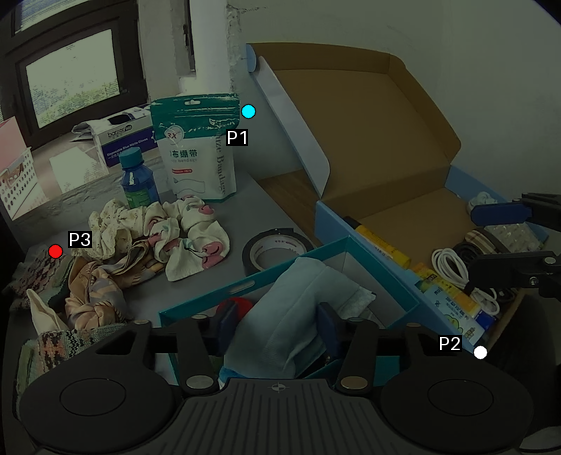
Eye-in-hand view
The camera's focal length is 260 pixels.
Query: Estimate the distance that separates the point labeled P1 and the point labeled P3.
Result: Roughly 36.5 cm
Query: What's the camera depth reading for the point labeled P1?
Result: Roughly 39.0 cm
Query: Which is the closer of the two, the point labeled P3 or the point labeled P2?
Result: The point labeled P2
